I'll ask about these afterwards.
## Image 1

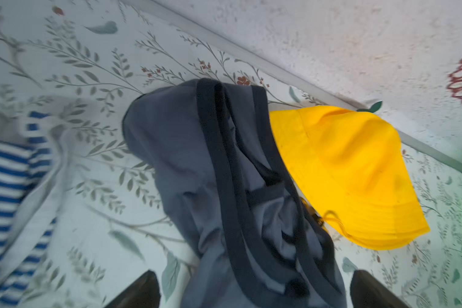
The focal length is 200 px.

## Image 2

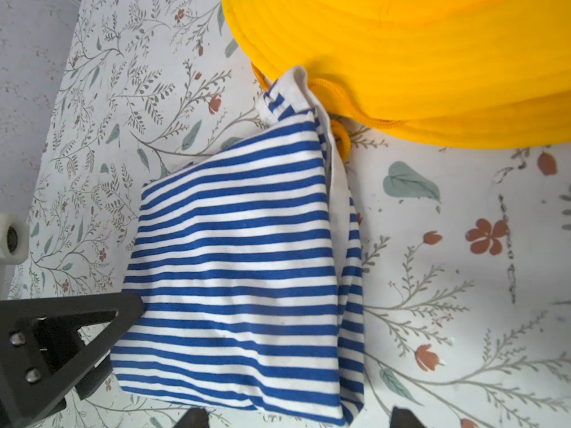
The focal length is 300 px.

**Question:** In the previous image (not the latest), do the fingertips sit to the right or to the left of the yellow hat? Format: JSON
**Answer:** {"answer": "left"}

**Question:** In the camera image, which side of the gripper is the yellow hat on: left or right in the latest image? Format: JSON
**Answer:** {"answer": "right"}

